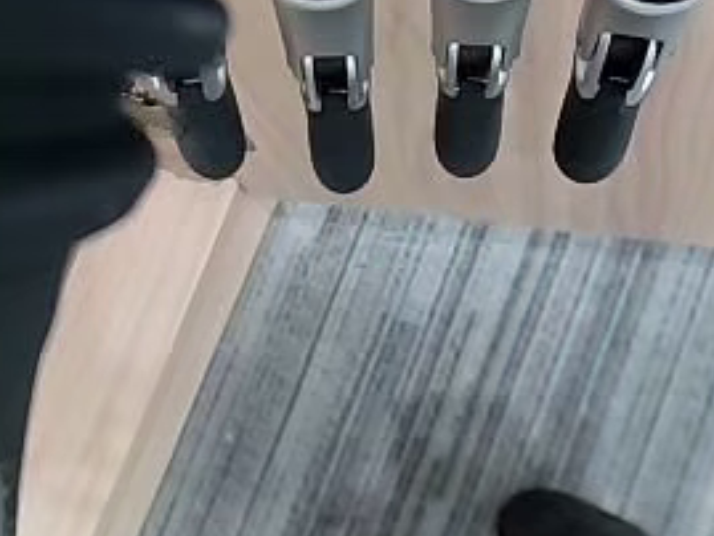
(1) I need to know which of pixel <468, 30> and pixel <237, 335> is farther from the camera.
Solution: pixel <237, 335>
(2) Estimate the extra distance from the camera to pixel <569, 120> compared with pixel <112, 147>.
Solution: 10.4 cm
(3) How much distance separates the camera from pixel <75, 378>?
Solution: 63.7 cm
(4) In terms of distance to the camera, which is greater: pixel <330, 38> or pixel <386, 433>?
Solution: pixel <386, 433>
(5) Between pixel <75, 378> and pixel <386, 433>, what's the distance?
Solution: 24.7 cm
